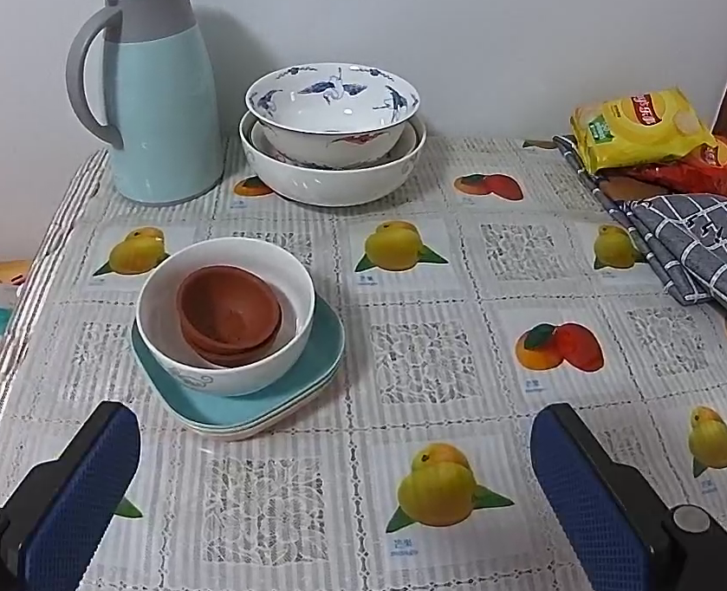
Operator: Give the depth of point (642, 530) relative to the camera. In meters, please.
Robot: 0.074 m.
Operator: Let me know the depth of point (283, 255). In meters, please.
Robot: 0.381 m.
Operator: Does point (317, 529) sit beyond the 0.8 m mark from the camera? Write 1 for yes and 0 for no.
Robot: 0
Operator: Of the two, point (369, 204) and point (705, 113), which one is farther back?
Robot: Point (705, 113).
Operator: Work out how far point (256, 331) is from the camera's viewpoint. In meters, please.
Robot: 0.364 m.
